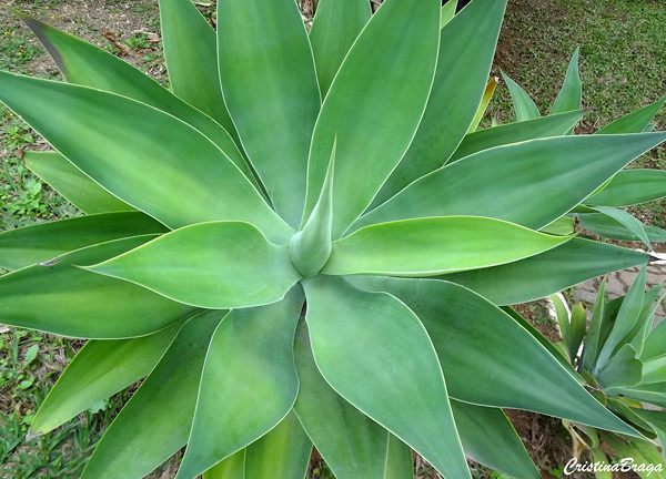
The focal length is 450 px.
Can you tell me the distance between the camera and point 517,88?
5.09 feet

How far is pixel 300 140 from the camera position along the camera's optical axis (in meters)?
0.83

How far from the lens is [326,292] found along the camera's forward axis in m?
0.75

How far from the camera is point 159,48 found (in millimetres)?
2025

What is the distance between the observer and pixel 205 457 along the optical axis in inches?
20.6

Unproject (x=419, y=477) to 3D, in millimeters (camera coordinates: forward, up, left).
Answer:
(1138, -598, -216)

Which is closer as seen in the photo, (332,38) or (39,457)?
(332,38)

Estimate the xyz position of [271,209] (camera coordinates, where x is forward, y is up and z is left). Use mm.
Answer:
(818, 55, 111)

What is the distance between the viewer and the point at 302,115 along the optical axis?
32.0 inches

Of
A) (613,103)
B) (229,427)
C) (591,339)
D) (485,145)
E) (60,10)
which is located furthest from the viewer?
(613,103)

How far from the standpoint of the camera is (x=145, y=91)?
74cm

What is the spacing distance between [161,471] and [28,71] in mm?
1727

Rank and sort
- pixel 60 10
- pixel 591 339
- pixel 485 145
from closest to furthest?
1. pixel 485 145
2. pixel 591 339
3. pixel 60 10

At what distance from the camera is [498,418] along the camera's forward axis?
2.46ft

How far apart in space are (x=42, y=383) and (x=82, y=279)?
763mm

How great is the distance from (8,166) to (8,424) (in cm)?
94

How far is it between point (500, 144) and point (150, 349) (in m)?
0.72

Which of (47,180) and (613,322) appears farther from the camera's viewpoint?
(613,322)

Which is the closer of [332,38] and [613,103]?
[332,38]

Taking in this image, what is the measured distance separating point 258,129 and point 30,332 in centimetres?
99

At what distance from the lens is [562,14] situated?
405 cm

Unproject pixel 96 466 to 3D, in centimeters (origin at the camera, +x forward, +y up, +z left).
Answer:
(65, -33, 34)

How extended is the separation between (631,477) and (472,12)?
4.76 ft
